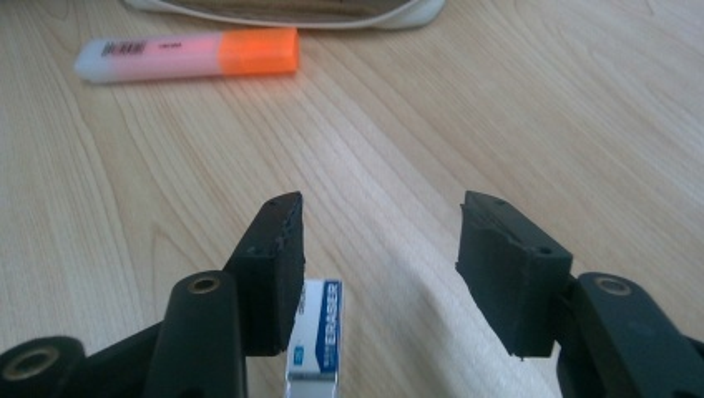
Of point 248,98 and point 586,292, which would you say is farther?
point 248,98

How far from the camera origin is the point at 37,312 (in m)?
0.14

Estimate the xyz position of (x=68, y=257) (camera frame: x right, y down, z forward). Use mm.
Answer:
(-120, 25, 152)

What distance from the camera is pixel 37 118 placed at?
191 millimetres

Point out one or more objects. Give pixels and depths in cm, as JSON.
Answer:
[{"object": "blue sleeve", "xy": [317, 340], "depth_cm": 12.0}]

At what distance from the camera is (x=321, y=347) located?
119mm

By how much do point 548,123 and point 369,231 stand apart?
102 mm

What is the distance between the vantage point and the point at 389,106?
181mm

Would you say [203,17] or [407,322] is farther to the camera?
[203,17]

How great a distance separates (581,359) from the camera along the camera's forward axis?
0.208ft

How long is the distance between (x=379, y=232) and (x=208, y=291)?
92 mm

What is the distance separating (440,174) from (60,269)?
0.17 m

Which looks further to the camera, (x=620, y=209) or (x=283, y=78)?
(x=283, y=78)

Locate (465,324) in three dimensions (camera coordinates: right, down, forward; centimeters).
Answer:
(4.2, 4.6, 13.1)

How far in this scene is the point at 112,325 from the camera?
13.7 cm

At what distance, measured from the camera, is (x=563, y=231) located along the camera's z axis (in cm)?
14.6

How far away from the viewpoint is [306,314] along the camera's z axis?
0.12 m

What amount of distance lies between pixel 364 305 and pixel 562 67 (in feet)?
0.53
